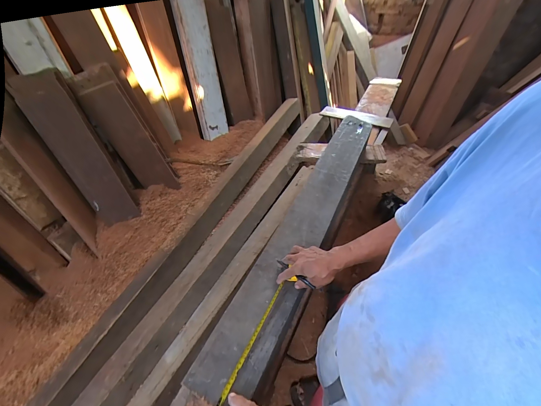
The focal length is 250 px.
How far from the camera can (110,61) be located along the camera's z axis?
0.828 metres

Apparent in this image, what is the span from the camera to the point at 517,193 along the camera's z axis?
0.642 feet

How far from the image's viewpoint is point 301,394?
106.0cm

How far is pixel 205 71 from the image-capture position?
1040mm

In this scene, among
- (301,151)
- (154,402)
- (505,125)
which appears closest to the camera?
(505,125)

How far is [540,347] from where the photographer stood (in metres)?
0.153

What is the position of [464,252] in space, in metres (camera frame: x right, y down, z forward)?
(0.180, 0.046, 0.226)

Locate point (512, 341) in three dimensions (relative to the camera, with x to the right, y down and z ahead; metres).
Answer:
(0.166, 0.095, 0.168)

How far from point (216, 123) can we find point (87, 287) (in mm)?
864

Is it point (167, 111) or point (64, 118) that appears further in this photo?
point (167, 111)

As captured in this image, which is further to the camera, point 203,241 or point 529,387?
point 203,241

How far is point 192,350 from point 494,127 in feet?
2.977

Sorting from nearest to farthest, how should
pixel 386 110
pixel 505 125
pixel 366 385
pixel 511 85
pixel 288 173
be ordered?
pixel 505 125, pixel 366 385, pixel 288 173, pixel 386 110, pixel 511 85

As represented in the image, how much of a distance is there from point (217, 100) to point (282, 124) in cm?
44.3

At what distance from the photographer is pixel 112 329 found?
2.569ft

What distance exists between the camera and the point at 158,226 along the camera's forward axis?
100.7cm

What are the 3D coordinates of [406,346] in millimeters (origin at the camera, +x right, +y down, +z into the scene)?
(153, 161, 275)

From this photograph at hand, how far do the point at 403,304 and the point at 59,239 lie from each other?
1.077 metres

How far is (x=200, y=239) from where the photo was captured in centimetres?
103.7

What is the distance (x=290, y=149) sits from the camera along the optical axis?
138.6 centimetres

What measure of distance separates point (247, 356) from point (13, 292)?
2.756 ft

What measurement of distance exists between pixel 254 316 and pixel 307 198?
415 millimetres
